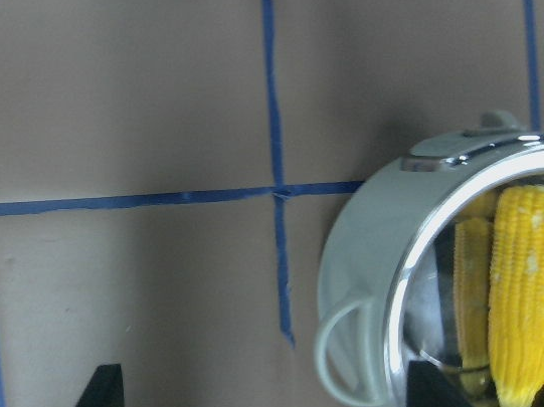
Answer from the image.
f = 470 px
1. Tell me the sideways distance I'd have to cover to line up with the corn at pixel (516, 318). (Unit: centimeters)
Right 20.1cm.
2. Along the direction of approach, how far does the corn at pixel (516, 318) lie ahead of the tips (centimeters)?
About 18.0cm.
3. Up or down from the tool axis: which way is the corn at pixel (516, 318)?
Down.
